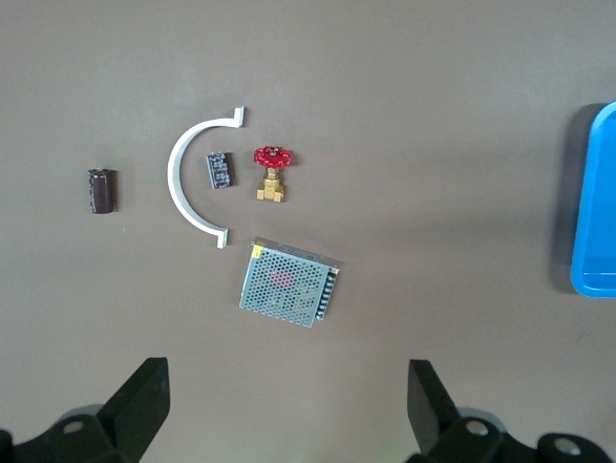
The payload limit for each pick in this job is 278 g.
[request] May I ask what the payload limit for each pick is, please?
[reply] 278 g
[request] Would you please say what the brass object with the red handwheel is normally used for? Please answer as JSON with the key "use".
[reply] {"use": "opening, closing or regulating the flow of a fluid through a pipe"}
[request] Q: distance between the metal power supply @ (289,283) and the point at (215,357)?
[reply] 19.5 cm.
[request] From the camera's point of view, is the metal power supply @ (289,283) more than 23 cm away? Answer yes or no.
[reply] Yes.
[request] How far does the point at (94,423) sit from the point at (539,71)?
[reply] 60.1 cm.
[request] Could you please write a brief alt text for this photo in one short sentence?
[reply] Several small hardware parts lie on a plain grey surface, with a blue container at the right edge and black gripper fingers below.
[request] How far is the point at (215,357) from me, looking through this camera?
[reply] 66.0 cm.
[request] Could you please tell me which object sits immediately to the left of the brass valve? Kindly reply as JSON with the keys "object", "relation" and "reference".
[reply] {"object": "small dark cylinder with pale markings", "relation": "immediately left of", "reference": "brass valve"}
